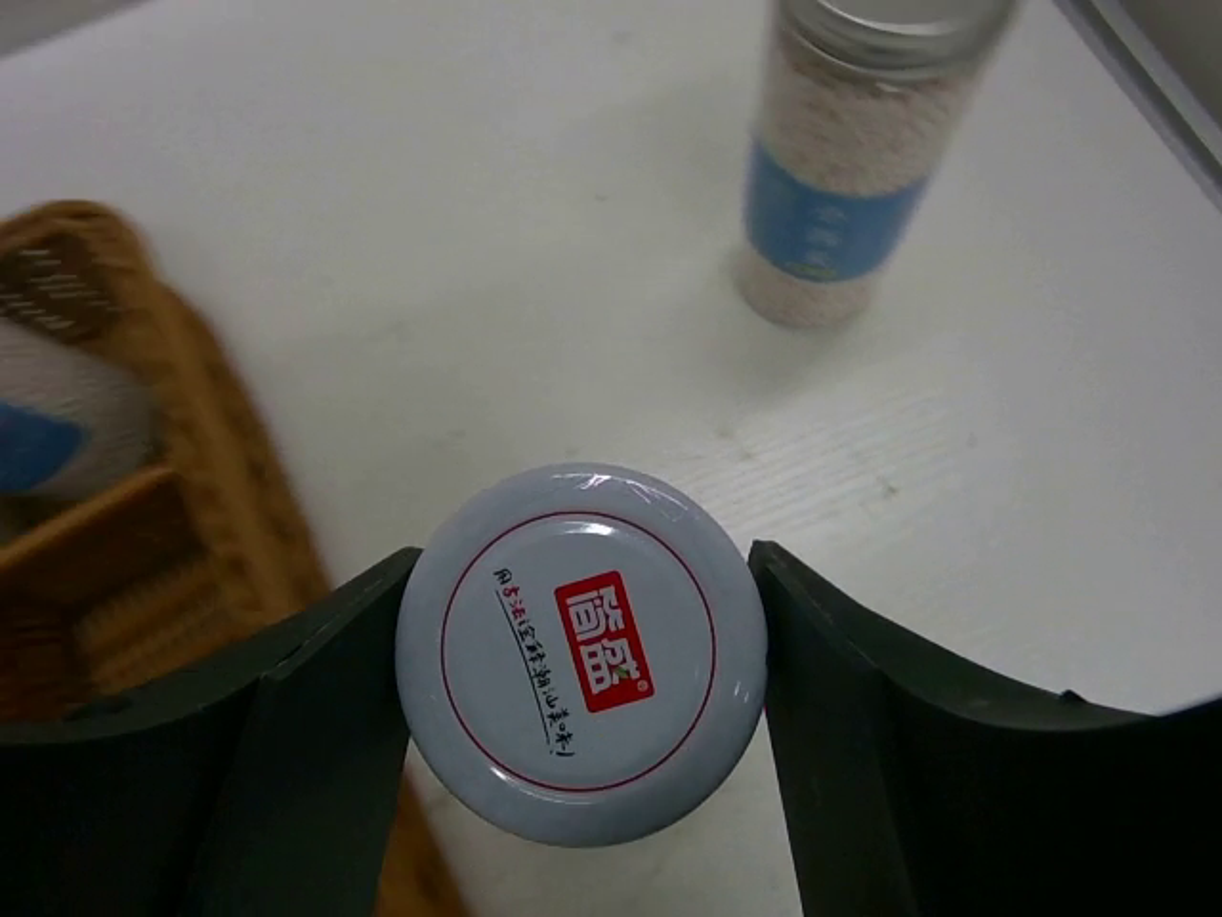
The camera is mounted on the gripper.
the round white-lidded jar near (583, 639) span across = 6 centimetres
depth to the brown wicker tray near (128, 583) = 29 centimetres
